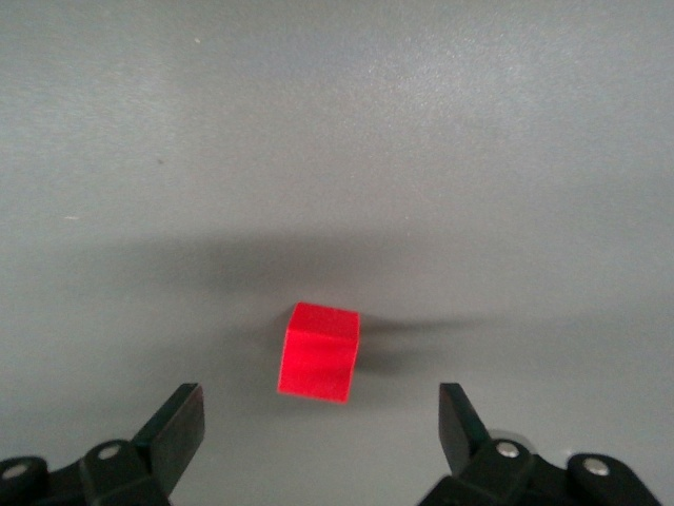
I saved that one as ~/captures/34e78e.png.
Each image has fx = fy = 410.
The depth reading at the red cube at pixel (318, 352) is 7.7 inches.
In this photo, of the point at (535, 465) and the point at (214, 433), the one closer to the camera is the point at (535, 465).
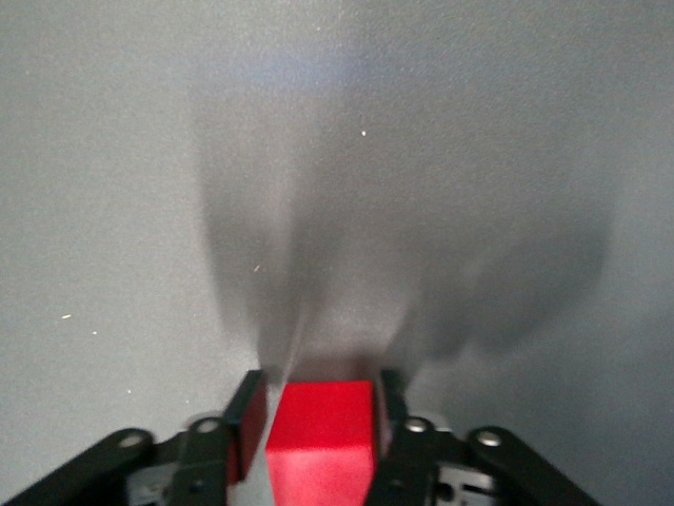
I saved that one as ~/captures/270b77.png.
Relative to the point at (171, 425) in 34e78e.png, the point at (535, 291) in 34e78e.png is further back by 3.9 inches.
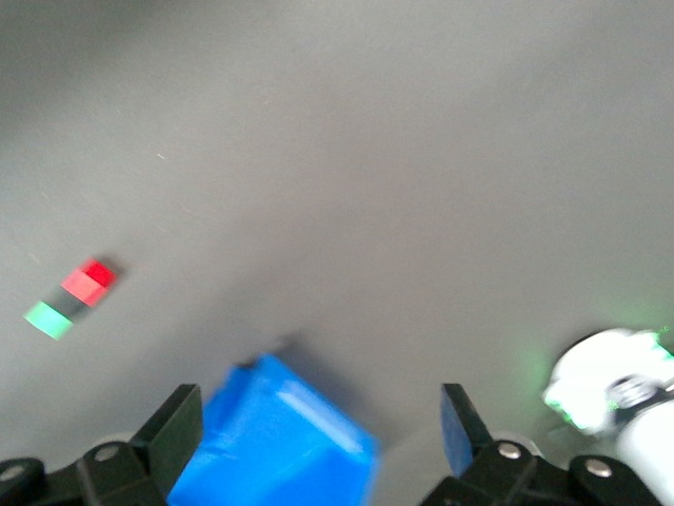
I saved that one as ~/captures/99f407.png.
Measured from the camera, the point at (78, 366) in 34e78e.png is 9.5 inches away.
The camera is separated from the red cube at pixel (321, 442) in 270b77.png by 5.1 inches.
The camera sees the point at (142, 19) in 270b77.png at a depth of 5.0 inches.
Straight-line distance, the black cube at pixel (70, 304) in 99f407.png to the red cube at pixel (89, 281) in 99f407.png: 2.9 inches.
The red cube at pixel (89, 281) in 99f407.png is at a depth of 19.8 inches.
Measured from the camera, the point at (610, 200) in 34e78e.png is 8.3 inches away.
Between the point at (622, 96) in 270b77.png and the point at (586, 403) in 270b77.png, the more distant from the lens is the point at (586, 403) in 270b77.png.
